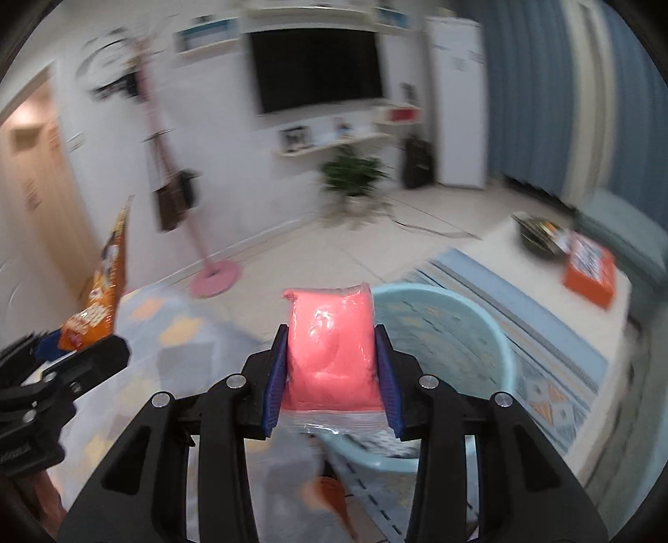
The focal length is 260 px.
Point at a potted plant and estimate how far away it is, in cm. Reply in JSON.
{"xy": [353, 176], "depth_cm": 171.0}
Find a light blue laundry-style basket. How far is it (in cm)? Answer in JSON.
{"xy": [455, 340], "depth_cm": 35.5}
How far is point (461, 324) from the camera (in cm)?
33.6
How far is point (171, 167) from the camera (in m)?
1.090
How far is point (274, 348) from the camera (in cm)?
9.2
